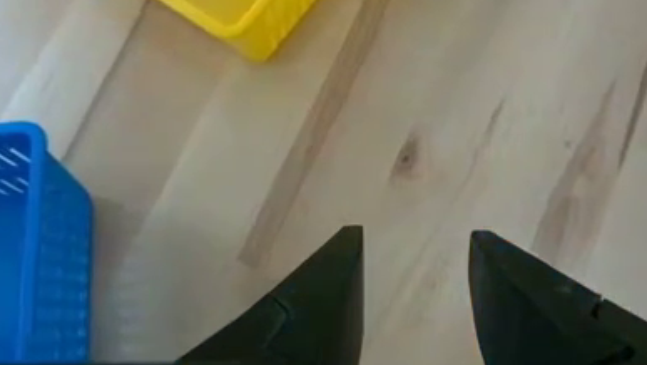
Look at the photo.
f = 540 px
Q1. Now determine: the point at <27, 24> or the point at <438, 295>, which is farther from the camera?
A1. The point at <27, 24>

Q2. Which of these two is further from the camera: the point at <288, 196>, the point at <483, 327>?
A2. The point at <288, 196>

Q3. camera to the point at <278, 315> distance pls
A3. About 0.072 m

